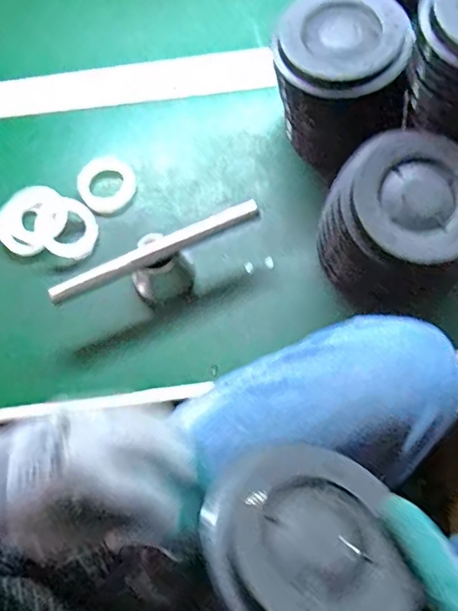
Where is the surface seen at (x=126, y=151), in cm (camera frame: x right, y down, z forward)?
(-11.5, -17.4, 62.2)

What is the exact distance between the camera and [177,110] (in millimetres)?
618

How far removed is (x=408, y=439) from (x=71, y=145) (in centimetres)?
49.1

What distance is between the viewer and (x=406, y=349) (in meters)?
0.40

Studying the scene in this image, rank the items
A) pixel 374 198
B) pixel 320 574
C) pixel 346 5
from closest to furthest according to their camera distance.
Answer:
pixel 320 574 < pixel 374 198 < pixel 346 5

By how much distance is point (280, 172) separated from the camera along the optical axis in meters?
0.59

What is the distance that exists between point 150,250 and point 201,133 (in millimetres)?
175

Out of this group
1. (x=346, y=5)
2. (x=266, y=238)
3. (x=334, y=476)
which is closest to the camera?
(x=334, y=476)

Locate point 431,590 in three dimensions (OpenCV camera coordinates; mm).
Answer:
(108, 152, 297)

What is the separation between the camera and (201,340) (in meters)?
0.54

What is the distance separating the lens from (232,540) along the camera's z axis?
30.2 cm

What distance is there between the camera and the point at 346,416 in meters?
0.39

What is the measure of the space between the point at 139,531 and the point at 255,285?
249 mm

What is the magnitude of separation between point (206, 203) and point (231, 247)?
0.188ft

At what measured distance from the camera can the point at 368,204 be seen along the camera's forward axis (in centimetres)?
44.5

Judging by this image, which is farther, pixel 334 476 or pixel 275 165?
pixel 275 165

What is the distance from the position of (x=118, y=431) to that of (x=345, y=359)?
16.7cm

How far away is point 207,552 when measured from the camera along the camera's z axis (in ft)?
0.98

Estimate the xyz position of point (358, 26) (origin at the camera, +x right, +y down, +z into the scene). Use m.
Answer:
(0.115, -0.247, 0.486)

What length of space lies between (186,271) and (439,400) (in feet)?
0.83

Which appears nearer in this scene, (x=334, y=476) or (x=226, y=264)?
(x=334, y=476)

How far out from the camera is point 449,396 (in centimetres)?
40.6
